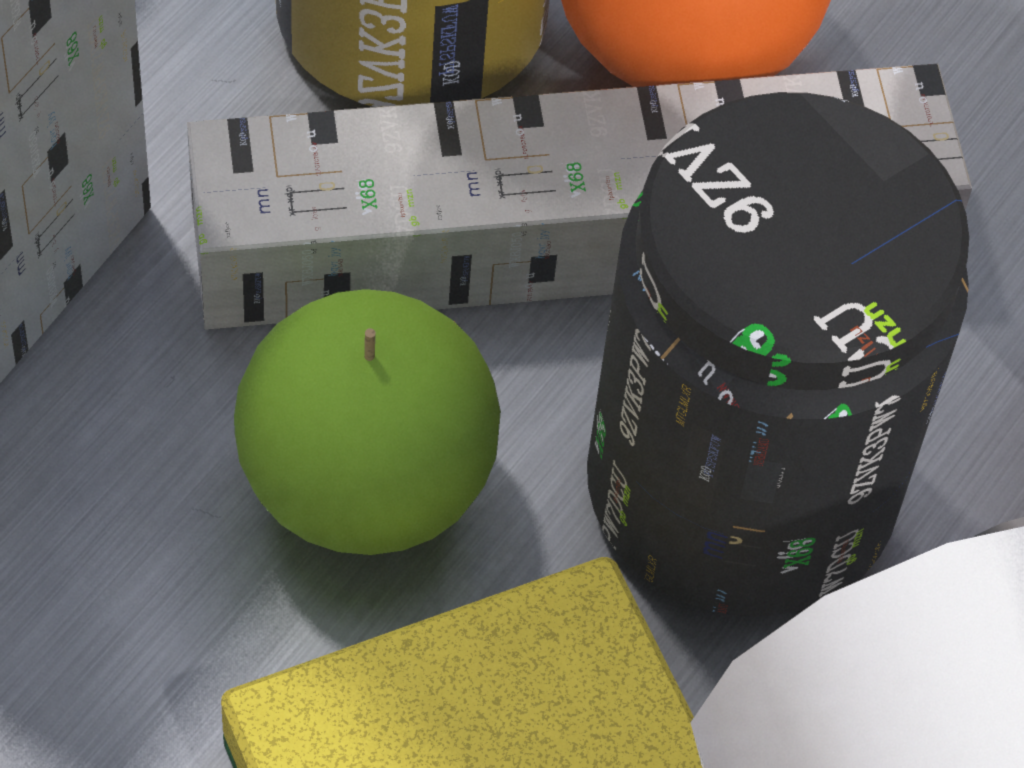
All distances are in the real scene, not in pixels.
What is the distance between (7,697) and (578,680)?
13.8 cm

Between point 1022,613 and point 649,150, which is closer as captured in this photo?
point 1022,613

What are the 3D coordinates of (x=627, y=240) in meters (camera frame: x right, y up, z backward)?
(0.026, 0.033, -0.680)

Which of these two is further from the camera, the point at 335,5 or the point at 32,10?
the point at 335,5

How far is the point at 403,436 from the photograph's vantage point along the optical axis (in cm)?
70.3

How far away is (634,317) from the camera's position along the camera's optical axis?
67.1 centimetres

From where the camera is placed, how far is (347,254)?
29.90 inches

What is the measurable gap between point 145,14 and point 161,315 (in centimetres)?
10.0

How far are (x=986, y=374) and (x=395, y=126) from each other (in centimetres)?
16.8

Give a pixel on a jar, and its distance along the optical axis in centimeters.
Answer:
[775, 350], 64.5 centimeters

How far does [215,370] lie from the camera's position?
774 mm

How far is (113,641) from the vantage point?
73.1cm

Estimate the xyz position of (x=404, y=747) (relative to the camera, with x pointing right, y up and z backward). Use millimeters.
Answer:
(-25, -84, -693)

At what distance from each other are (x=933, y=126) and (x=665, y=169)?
0.139 metres

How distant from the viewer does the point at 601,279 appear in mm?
786

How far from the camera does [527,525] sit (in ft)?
2.477

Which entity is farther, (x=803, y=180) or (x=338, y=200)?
(x=338, y=200)

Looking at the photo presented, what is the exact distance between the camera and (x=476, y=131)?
774 mm
